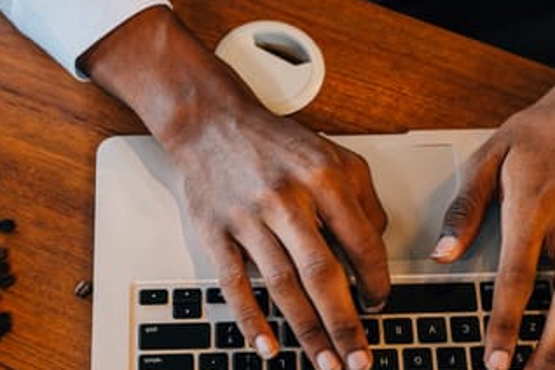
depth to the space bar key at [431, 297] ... 28.2 inches
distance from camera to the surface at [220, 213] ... 28.7 inches
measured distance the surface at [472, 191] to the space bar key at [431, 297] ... 2.6 inches
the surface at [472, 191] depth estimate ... 28.7 inches
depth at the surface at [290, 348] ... 28.1 inches
